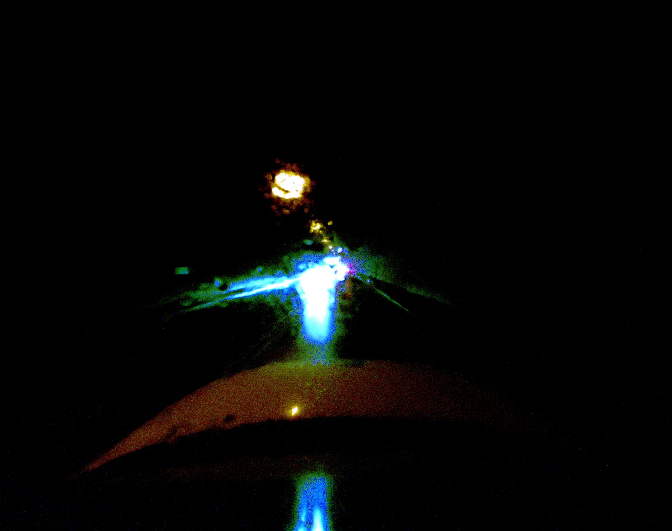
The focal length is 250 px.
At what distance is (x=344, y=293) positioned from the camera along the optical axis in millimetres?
28646

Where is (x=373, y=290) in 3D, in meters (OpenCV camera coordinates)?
(1.96, 1.59, 15.19)

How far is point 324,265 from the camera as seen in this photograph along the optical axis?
110 feet

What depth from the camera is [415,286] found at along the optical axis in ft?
38.8

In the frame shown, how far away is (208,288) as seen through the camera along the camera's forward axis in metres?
12.7

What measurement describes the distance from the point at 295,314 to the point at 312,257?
6438 cm

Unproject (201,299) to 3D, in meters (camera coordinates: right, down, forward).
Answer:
(-6.34, 1.59, 11.47)

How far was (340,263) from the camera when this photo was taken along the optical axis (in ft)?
94.2

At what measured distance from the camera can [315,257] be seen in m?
72.2

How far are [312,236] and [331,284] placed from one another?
6.31 m

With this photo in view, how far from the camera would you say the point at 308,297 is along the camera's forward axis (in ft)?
40.4

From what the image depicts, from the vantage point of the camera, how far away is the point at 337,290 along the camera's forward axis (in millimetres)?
28602

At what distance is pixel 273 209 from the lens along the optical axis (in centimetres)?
1519

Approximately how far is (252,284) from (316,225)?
23.2ft

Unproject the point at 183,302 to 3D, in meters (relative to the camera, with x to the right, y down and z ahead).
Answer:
(-6.46, 1.56, 10.38)
